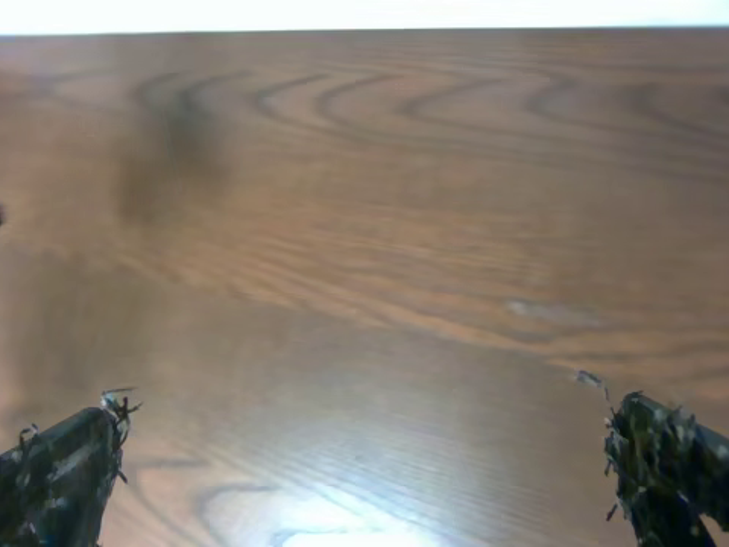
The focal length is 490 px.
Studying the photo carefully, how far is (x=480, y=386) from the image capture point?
1.517ft

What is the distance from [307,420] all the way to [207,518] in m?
0.149

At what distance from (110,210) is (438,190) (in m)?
0.438

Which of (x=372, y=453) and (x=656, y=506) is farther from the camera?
(x=372, y=453)

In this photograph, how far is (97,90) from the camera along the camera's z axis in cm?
71.4

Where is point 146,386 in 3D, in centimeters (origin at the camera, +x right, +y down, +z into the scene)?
(-25.4, 13.2, 56.6)

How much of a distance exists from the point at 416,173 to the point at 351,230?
0.093 meters

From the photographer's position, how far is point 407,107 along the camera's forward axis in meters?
0.557

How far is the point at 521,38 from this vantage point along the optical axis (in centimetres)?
53.7

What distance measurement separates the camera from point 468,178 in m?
0.516

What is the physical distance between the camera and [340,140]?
0.572m

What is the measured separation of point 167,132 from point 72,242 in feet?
0.650

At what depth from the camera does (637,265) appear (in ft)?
1.475

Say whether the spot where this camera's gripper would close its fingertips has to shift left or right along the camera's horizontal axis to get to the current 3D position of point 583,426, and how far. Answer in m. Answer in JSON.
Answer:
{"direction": "right", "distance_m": 0.192}

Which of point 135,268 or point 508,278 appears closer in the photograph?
point 508,278

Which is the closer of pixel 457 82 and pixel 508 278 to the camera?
pixel 508 278

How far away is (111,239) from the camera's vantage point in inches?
25.06

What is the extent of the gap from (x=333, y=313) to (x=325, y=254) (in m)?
0.067

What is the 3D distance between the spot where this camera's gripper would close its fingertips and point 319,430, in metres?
0.421

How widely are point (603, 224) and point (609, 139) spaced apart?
8.8 centimetres

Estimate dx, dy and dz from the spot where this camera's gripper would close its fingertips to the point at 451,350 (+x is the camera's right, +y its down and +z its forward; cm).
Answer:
(8.7, 3.9, 38.3)

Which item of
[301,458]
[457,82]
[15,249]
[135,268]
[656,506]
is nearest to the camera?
[656,506]

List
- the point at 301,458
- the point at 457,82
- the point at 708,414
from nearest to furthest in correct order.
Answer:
1. the point at 708,414
2. the point at 301,458
3. the point at 457,82

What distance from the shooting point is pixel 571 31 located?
0.523 m

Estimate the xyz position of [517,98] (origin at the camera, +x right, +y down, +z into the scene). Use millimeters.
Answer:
(161, -185, 522)

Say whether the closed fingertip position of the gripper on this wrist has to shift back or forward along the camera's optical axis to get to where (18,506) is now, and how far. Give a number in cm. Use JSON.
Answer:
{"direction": "back", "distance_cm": 2.7}

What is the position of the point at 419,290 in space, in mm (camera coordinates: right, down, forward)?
(56, 17, 501)
